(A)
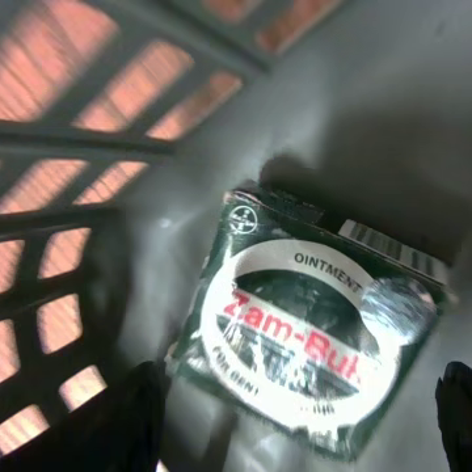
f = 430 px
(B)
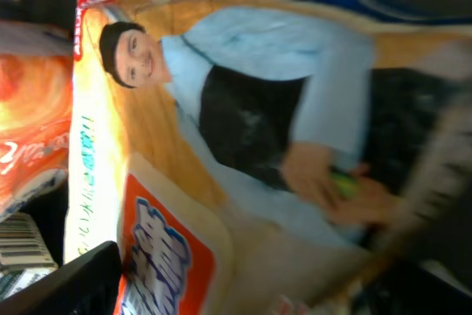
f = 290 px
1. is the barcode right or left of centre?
Left.
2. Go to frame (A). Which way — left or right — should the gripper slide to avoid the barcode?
Left.
